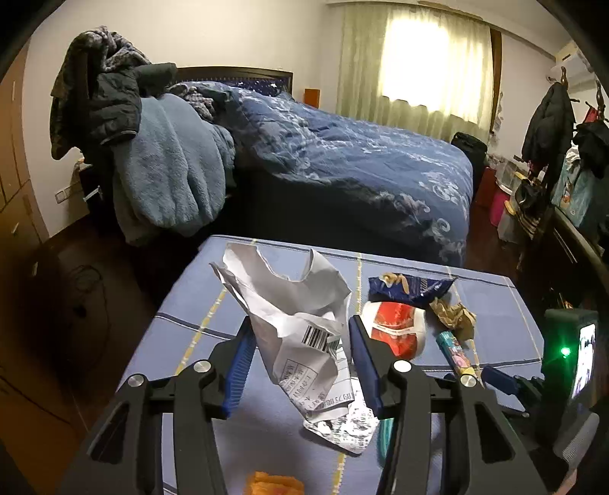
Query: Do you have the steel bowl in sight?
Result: Nope.
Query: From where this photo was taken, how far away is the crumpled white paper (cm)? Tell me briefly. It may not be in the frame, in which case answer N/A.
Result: I'd say 10.6 cm.
